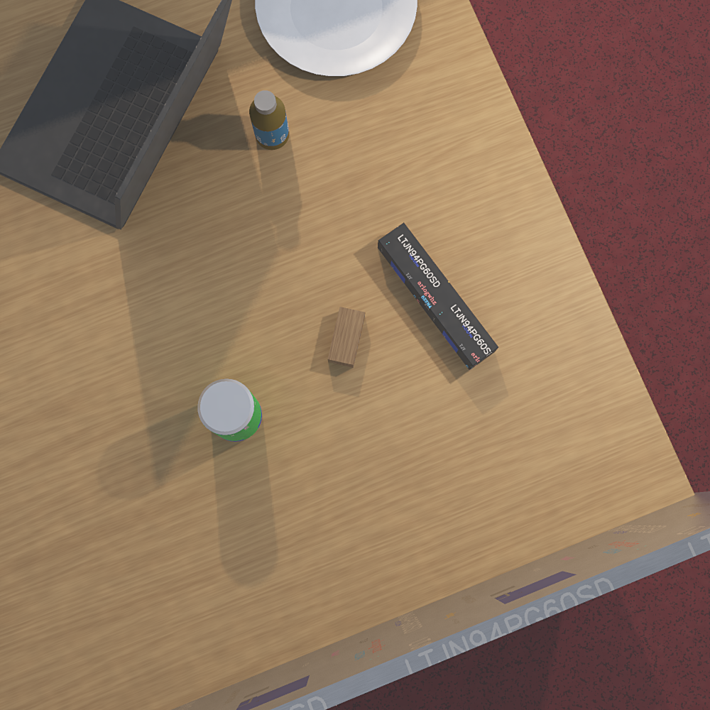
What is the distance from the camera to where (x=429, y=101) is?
1396mm

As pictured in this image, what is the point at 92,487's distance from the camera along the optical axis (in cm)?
129.5

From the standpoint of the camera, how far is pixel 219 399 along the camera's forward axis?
1205 millimetres

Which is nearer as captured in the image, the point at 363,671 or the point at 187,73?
the point at 363,671

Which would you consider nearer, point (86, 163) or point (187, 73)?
point (187, 73)

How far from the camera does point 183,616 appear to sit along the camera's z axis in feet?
4.144

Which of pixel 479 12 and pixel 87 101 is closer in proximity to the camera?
pixel 87 101

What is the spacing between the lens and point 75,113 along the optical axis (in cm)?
138.1

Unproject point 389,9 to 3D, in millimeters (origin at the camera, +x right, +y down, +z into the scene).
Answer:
(53, -530, 1415)

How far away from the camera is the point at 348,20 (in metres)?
1.416

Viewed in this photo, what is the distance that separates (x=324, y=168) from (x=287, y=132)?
0.249ft

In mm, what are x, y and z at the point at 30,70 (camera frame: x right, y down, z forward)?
(-495, -434, 1407)

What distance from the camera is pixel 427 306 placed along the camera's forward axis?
4.280 feet

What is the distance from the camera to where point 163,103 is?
4.538ft

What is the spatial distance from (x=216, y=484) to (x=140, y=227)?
396mm

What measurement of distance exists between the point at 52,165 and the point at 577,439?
0.864 metres

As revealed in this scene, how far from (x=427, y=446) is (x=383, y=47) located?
605 millimetres
